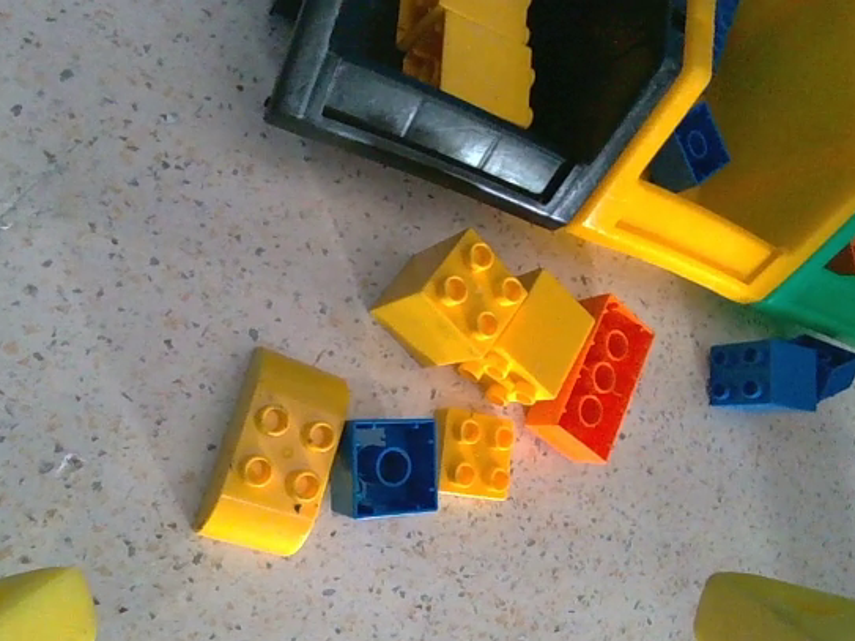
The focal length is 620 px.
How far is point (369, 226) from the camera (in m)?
0.231
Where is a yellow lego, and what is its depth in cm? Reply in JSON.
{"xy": [281, 440], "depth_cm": 18.9}
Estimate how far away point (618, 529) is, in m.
0.279
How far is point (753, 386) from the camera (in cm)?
29.4
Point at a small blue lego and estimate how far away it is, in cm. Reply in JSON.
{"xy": [386, 463], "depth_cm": 20.5}
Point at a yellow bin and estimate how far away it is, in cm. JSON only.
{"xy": [791, 95], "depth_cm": 28.2}
